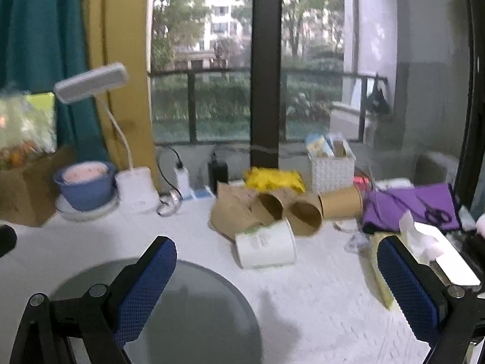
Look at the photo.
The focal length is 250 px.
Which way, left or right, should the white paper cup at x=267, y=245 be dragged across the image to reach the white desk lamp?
left
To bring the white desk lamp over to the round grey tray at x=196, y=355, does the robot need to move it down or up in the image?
down
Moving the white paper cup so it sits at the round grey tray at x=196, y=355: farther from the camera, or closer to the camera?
closer
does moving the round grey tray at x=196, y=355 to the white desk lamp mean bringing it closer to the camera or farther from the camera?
farther
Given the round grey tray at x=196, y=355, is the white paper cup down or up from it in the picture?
up
